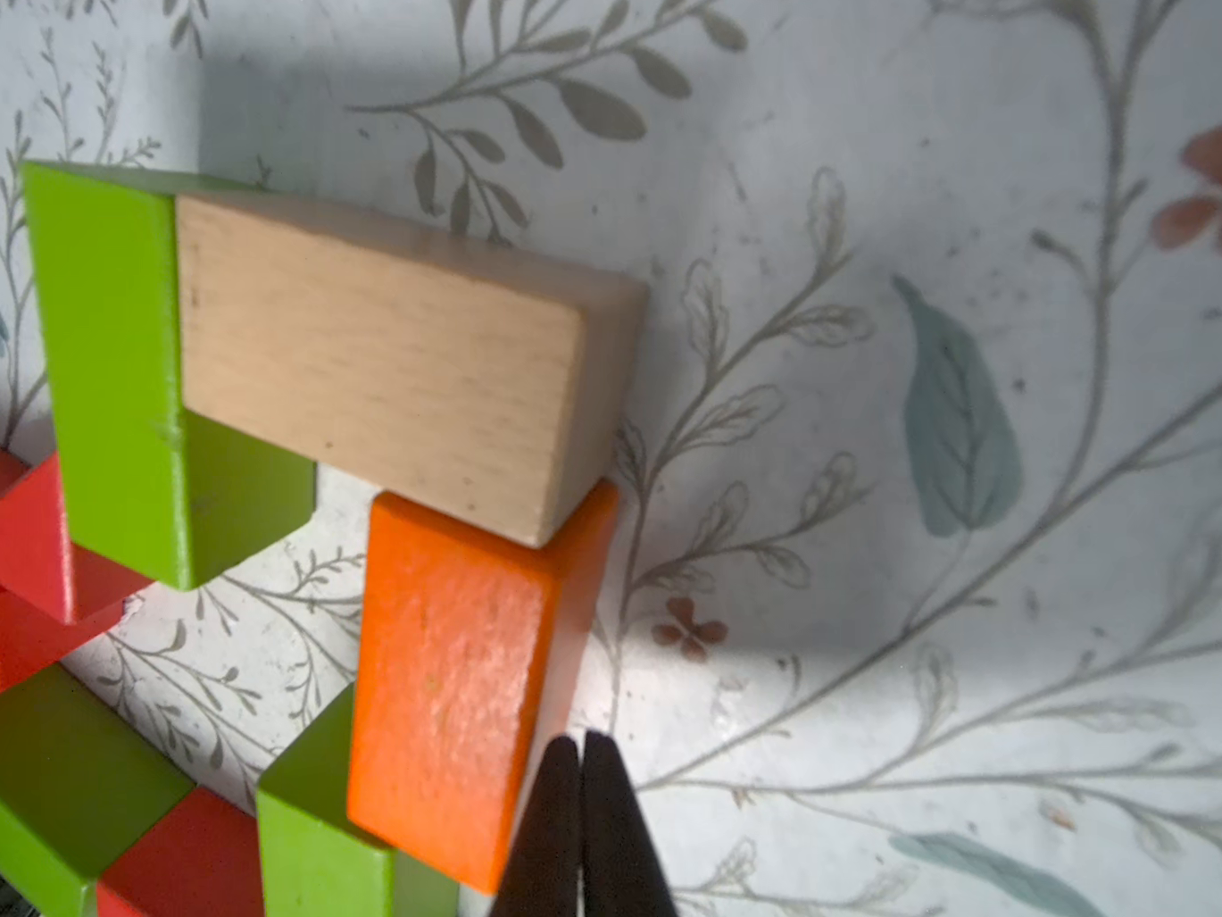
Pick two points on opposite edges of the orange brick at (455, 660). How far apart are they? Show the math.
Real size ~ 2.9 cm
Opposite edges: (361, 630), (542, 688)
Size in the image = sqrt((542 - 361)**2 + (688 - 630)**2) = 190 px
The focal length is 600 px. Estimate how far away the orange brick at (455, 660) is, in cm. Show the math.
Distance from the camera = focal length * real size / size in the image = 600 * 2.9 / 190 = 9.2 cm
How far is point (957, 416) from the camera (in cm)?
8.2
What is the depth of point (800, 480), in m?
0.09
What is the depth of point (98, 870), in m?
0.15
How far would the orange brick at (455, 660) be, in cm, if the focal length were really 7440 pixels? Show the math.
Distance from the camera = focal length * real size / size in the image = 7440 * 2.9 / 190 = 113.6 cm
